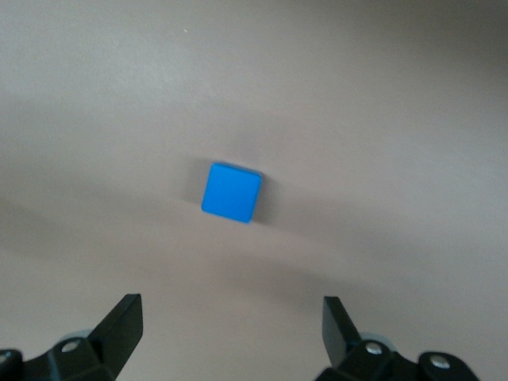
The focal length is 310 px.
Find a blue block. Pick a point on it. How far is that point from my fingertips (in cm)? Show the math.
Where the fingertips would meet: at (235, 303), depth ≈ 16.4 cm
Blue block: at (232, 190), depth ≈ 29.8 cm
Forward = object depth - fingertip depth = 29.8 - 16.4 = 13.4 cm
Right of the fingertips ≈ -1.2 cm
Down from the fingertips ≈ -6.1 cm
Straight-line distance = √(forward² + right² + down²) = √(13.4² + (-1.2)² + (-6.1)²) = 14.8 cm
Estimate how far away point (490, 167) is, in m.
0.328
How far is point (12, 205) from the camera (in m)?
0.356
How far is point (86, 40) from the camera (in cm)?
32.4
